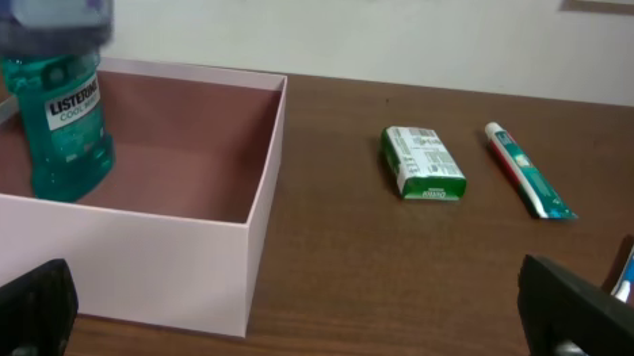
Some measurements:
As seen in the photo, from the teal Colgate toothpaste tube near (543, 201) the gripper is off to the left.
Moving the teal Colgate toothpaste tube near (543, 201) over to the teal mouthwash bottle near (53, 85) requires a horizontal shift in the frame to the left.
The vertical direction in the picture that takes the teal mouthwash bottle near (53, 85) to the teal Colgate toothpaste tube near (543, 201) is down.
